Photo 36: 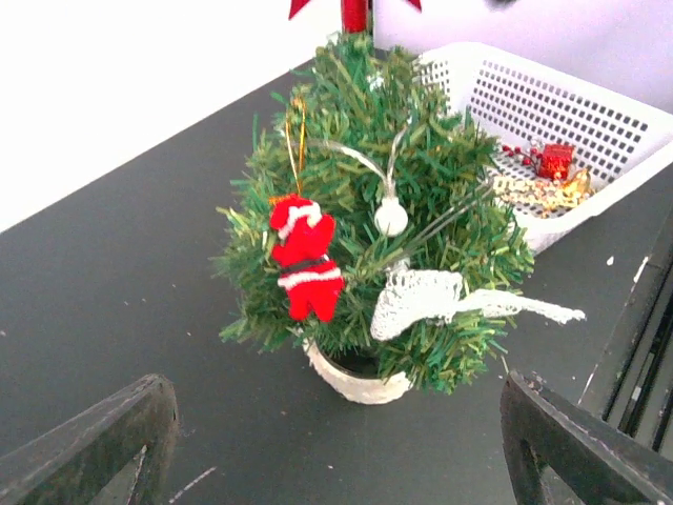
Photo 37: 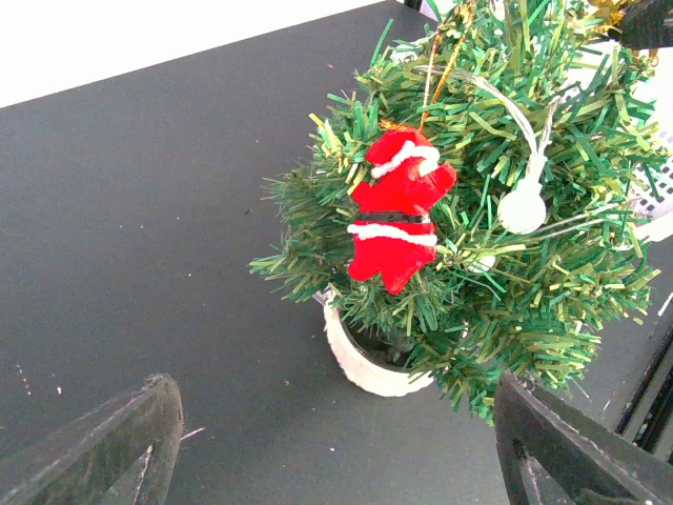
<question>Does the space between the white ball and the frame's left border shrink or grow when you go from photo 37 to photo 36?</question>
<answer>Shrink.</answer>
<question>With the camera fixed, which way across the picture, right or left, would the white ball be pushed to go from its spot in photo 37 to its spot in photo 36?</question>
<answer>Left.</answer>
